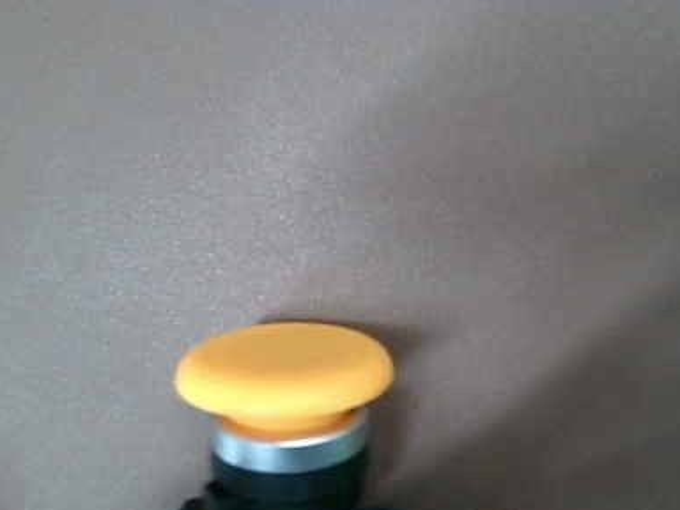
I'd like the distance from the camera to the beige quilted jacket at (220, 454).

I can't spot any beige quilted jacket.

